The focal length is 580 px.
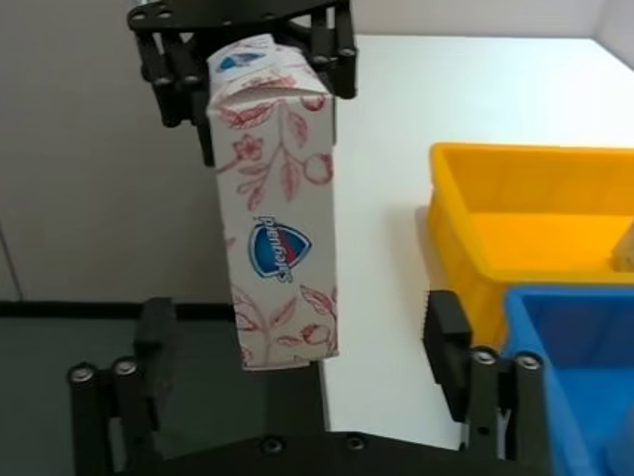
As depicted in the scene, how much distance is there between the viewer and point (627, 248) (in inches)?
18.09

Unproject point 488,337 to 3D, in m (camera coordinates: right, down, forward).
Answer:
(0.117, 0.068, 0.407)

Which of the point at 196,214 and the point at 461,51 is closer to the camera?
the point at 461,51

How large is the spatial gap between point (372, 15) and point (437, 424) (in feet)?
2.421

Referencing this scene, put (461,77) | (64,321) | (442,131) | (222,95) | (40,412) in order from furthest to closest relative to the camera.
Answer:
(64,321), (40,412), (461,77), (442,131), (222,95)

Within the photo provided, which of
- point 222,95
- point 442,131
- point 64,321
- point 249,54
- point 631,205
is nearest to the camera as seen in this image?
point 222,95

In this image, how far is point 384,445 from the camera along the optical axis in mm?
125

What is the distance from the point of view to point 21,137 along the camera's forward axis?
1029 mm

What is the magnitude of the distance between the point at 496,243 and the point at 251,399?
2.721 feet

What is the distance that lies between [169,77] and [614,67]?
0.801 metres

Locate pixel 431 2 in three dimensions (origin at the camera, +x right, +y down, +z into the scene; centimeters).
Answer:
(17.8, -36.8, 92.4)

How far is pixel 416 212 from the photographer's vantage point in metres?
0.551

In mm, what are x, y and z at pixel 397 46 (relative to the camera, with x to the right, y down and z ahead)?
(122, -292, 901)

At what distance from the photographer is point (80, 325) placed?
1299mm

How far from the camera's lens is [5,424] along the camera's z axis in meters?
1.096

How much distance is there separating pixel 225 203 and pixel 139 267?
112.8 cm

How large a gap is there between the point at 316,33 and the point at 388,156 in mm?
422

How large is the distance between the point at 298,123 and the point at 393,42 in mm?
805

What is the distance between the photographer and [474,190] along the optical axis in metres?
0.516

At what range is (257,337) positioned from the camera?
0.199 meters

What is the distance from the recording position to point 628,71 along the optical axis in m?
0.821

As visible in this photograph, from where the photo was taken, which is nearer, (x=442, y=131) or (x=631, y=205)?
(x=631, y=205)

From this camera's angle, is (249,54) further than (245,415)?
No
